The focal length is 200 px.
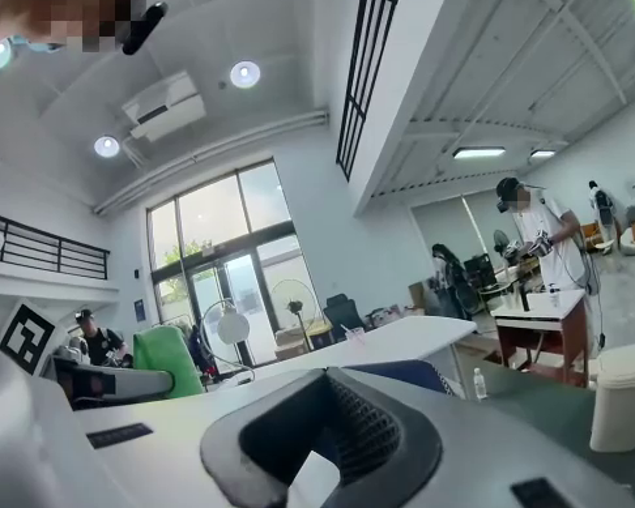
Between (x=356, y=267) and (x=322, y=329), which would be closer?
(x=322, y=329)

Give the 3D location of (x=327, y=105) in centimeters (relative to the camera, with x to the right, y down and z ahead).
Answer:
(18.4, -324.2, 381.6)

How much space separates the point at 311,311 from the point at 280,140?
3788 millimetres

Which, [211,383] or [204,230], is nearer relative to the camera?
[211,383]

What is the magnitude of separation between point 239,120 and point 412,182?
389.8 cm

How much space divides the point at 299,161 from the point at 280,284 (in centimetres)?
264.7

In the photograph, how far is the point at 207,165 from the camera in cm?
402.2

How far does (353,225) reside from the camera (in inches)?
150.61

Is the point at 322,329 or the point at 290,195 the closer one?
the point at 322,329

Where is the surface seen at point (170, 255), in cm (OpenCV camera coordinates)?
(-336.7, -2.6, 400.2)

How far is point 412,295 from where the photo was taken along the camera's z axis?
3.432m

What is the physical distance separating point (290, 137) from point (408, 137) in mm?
3087

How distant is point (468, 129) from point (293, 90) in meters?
3.500

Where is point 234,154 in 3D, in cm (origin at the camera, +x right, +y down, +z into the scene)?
(-183.7, -222.2, 406.2)

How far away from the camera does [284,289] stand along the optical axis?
379.5cm

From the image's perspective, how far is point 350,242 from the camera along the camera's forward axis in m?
3.755

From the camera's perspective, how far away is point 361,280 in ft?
11.764

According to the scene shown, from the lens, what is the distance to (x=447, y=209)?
12.951ft

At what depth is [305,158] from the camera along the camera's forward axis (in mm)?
4158

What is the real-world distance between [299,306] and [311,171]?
2.836 metres

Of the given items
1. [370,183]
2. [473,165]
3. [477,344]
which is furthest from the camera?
[473,165]

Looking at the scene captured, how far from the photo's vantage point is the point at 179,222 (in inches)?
163.97

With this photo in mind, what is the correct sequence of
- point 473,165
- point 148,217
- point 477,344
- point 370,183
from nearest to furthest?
point 477,344
point 370,183
point 473,165
point 148,217
